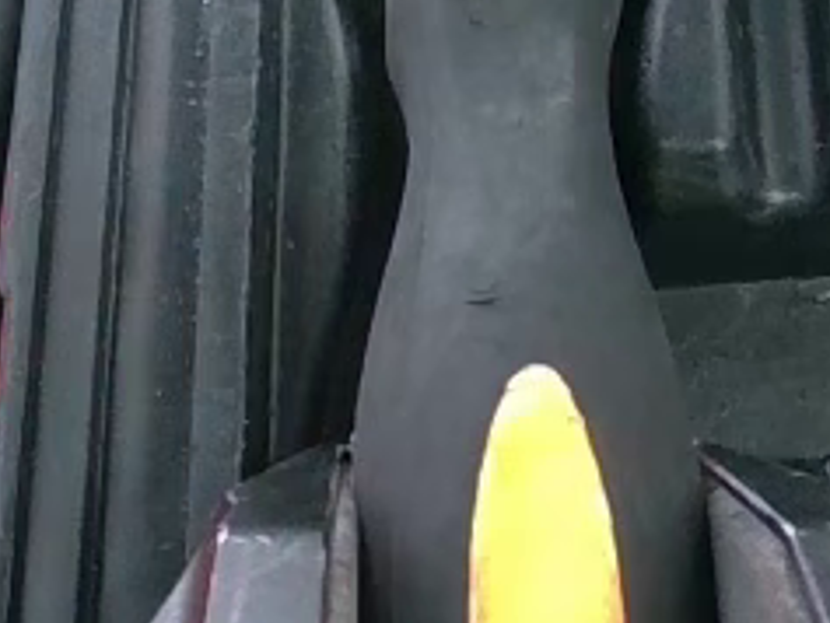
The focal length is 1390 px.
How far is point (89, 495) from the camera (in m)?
0.10
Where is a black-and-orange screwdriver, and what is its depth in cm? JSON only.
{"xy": [537, 593], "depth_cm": 7.6}
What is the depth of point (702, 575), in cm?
8.0
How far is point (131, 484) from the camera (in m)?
0.10
